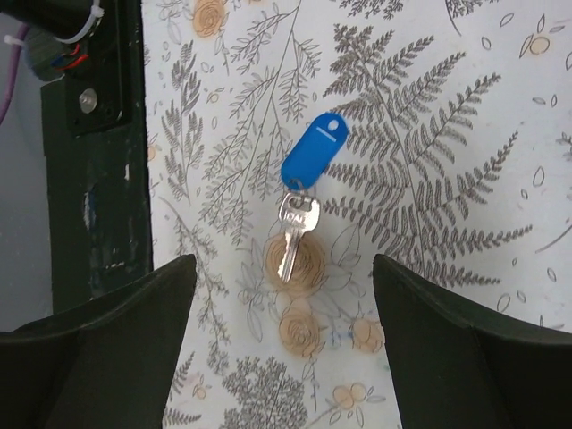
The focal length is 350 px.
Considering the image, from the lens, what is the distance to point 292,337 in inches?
8.22

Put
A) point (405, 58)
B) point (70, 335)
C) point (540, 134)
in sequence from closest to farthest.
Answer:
point (70, 335), point (540, 134), point (405, 58)

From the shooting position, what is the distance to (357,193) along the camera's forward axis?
0.191 meters

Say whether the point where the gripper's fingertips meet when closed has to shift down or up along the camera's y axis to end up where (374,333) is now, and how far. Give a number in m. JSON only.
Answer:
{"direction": "down", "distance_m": 0.043}

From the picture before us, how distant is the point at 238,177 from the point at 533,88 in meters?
0.161

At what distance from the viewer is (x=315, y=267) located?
0.665 feet

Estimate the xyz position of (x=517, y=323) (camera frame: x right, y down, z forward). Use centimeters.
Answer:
(5.2, 2.4, 7.7)

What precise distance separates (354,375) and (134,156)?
22.0 cm

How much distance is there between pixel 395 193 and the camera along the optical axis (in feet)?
0.600

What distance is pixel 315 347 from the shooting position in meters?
0.202

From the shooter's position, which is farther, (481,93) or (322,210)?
(322,210)

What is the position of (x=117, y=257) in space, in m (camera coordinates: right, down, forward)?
(-0.134, 0.031, 0.277)

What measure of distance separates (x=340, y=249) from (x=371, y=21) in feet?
0.410

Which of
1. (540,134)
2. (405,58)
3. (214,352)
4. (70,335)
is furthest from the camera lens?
(214,352)

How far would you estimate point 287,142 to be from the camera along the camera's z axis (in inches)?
8.27

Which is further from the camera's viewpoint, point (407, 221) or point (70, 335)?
point (407, 221)

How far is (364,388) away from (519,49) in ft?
0.604

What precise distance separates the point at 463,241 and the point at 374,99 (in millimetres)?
86

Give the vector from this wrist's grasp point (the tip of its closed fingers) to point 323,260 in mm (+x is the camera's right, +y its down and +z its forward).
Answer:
(23, 5, 51)

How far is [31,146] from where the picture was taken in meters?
0.329

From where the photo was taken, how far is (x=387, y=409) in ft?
0.606

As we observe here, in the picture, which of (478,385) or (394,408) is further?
(394,408)

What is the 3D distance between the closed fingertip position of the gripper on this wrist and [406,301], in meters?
0.058

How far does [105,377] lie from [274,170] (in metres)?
0.155

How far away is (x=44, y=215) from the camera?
0.319m

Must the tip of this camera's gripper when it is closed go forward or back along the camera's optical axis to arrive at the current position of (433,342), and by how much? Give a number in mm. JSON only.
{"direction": "back", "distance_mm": 63}

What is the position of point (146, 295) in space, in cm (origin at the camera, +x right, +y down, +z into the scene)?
(-3.9, 2.1, 9.7)
